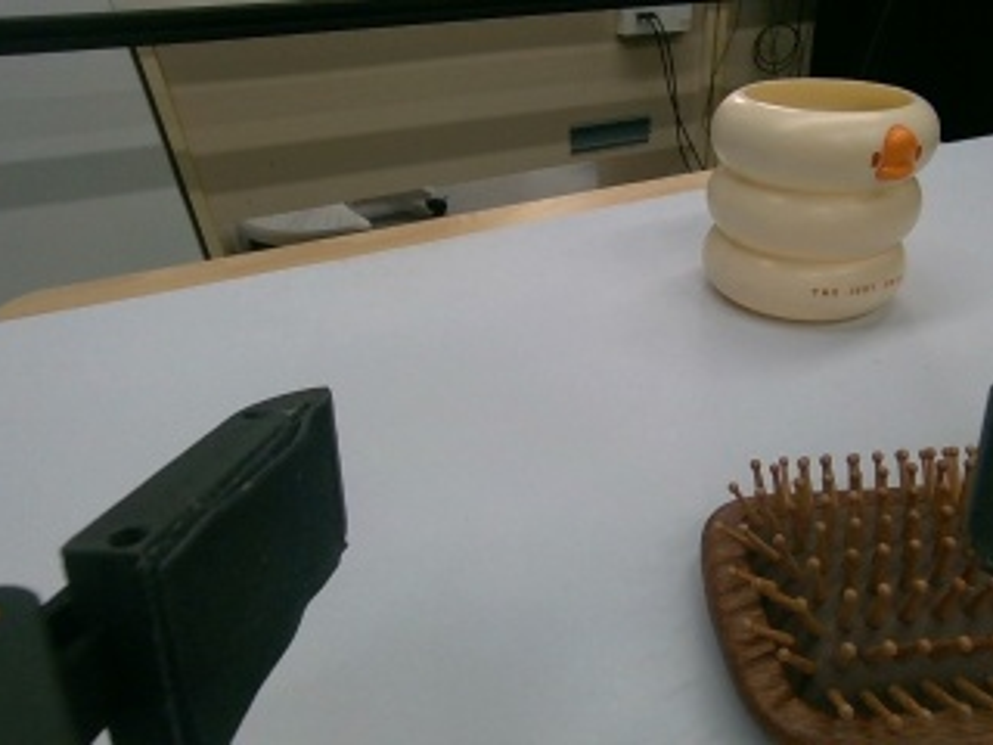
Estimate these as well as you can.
1. What's the grasp width for the cream ringed cup near 820,194? Use a full sentence.
From the image, the width of the cream ringed cup near 820,194 is estimated at 96 millimetres.
2. What is the distance between the camera and the cream ringed cup near 820,194? Use a full sentence.
The range from the camera to the cream ringed cup near 820,194 is 296 millimetres.
